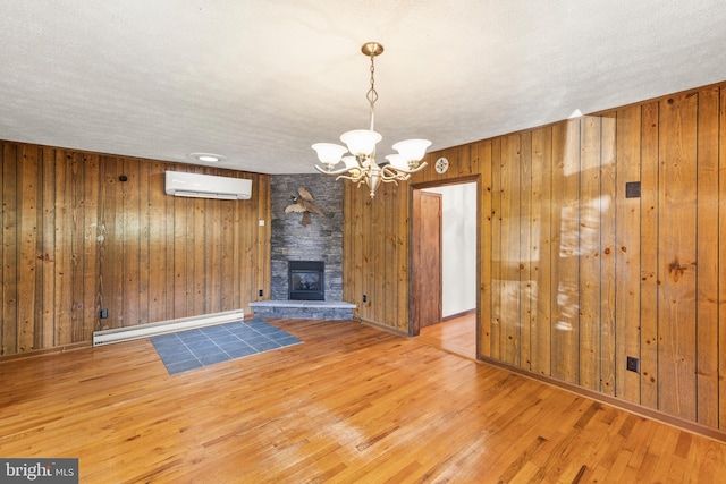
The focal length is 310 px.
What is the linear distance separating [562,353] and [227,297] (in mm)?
4544

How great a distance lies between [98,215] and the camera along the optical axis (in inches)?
156

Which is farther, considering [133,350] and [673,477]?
[133,350]

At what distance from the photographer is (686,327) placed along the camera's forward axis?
7.39 feet

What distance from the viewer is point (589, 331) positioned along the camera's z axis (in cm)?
270

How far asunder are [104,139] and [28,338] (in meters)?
2.44

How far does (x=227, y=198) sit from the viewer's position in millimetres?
4859

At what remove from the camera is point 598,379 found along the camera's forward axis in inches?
104

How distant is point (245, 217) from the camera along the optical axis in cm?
516

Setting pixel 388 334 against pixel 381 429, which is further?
pixel 388 334

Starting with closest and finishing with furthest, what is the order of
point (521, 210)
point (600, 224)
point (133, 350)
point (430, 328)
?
point (600, 224), point (521, 210), point (133, 350), point (430, 328)

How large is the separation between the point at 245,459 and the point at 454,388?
1.82 metres

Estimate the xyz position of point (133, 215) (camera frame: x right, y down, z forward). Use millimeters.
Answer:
(-3093, -351, 4207)

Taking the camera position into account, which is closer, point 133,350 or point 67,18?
point 67,18

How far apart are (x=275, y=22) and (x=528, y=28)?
48.9 inches

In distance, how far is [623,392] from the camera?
253 cm

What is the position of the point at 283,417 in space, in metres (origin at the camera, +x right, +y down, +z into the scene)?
(-0.61, 1.35, 2.39)

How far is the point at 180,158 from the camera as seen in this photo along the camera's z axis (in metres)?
4.20

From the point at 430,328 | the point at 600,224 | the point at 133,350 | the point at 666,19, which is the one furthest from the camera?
the point at 430,328

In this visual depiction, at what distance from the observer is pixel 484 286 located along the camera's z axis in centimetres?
345

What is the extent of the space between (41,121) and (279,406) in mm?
3305

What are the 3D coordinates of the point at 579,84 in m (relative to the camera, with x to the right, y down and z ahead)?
(1.46, -1.07, 2.11)

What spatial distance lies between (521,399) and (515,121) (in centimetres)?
244
